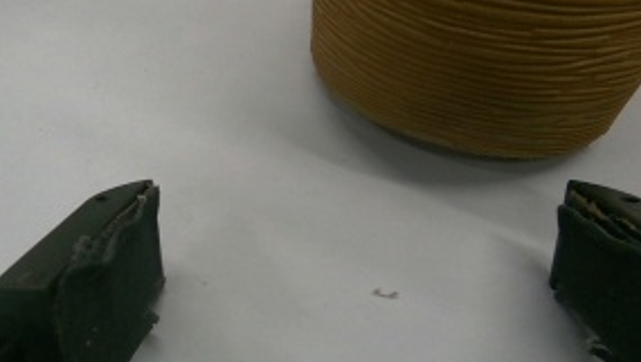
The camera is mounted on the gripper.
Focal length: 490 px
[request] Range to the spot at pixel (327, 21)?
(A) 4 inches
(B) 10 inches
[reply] A
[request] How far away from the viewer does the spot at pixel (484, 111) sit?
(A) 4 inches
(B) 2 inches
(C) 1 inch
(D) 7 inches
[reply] A
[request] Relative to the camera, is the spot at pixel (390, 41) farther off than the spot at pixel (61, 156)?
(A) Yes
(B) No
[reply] B
